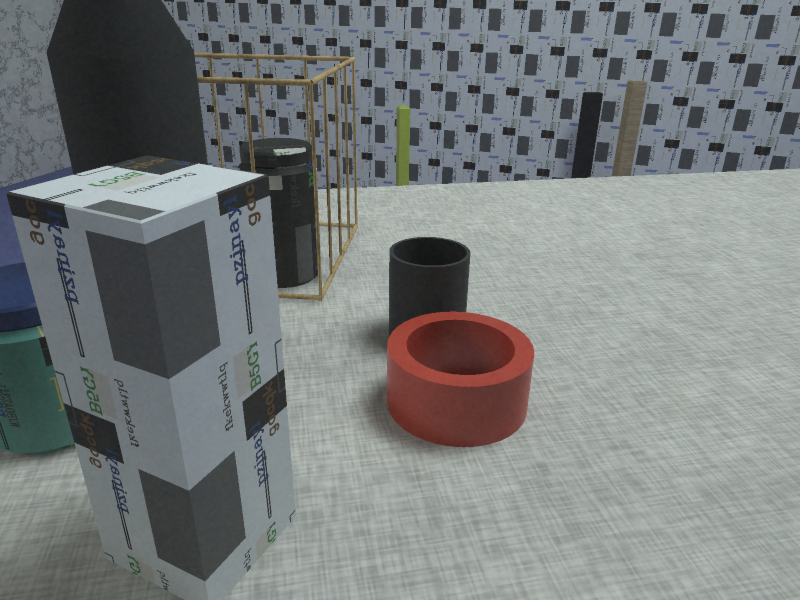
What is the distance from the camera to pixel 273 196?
0.580m

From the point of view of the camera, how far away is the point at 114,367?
25.3 cm

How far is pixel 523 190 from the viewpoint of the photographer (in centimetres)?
95.3

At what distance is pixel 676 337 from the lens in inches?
21.59

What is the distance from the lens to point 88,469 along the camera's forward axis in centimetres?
29.6

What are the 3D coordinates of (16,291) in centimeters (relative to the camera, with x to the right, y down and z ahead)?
(-23.0, -0.5, 37.3)

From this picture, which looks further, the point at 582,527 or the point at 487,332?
the point at 487,332

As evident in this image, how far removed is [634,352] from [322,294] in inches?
11.35

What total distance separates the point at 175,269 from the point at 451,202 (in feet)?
2.274

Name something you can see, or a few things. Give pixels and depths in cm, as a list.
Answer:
- box (167, 361): 23.6 cm

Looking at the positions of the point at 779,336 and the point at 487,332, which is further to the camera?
the point at 779,336

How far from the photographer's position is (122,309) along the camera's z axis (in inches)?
9.24

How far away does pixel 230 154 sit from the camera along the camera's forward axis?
13.435 ft

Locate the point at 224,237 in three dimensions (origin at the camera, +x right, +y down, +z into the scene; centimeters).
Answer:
(-7.1, -2.5, 25.0)

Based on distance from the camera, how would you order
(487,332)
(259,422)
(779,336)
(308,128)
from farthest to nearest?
(308,128) > (779,336) > (487,332) > (259,422)

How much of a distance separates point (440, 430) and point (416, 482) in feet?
0.135

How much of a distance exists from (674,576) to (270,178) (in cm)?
44.2

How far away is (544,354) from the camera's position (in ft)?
1.704
